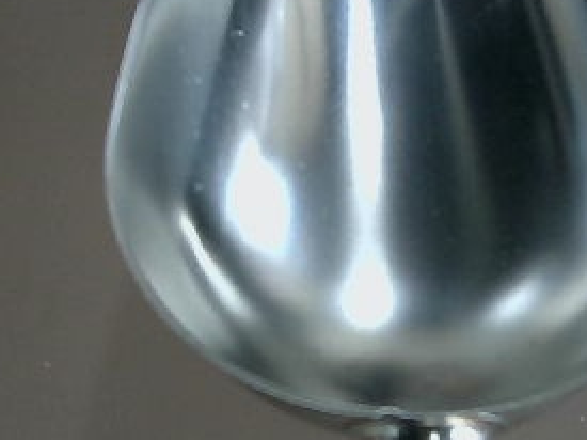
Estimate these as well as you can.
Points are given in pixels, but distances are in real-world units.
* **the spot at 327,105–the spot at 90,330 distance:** 0.19 m
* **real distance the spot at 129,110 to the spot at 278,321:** 0.05 m
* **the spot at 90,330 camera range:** 0.34 m
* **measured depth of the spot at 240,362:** 0.16 m
